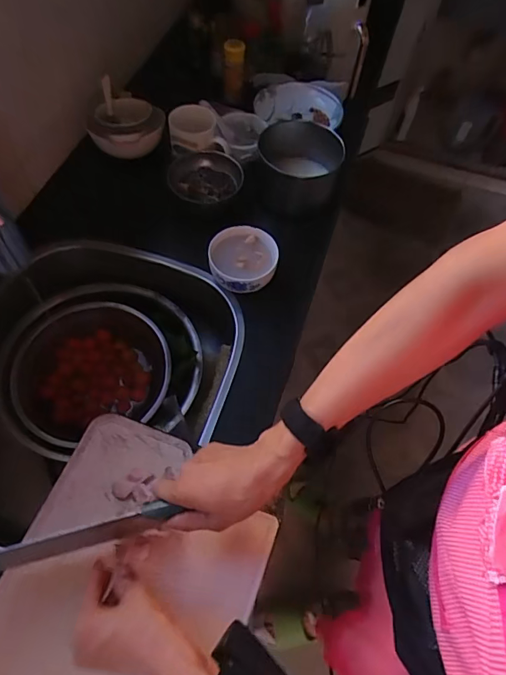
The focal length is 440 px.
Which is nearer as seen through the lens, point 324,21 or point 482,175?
point 324,21

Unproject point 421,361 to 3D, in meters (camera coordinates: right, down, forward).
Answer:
(0.145, 0.020, 0.374)

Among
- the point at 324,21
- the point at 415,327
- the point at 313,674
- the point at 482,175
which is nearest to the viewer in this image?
the point at 415,327

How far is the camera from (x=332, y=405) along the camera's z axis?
38.8 centimetres

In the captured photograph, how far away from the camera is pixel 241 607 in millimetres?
474

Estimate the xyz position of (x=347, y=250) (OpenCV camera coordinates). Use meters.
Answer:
(0.392, -0.360, 1.812)

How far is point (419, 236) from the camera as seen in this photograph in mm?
2110

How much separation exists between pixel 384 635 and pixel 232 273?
544mm

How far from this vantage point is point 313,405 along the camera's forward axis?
39.6 cm

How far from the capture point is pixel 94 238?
71.3 cm

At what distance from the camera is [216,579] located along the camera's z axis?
487 millimetres

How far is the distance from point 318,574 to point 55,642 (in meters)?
0.924

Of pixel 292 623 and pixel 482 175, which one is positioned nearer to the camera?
pixel 292 623

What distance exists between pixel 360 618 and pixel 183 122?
2.726 feet

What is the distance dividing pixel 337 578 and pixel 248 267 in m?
0.995

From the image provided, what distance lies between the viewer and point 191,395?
67.1cm

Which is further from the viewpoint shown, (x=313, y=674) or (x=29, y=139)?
(x=313, y=674)

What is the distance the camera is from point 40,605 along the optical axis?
457 millimetres

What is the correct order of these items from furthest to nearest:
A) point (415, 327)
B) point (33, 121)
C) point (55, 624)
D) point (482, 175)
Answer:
point (482, 175)
point (33, 121)
point (55, 624)
point (415, 327)

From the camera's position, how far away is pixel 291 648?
109.9cm

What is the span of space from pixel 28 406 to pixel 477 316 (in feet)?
1.896

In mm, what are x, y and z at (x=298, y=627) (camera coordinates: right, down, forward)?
(117, 747, 1125)

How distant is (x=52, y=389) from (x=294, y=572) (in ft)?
2.771
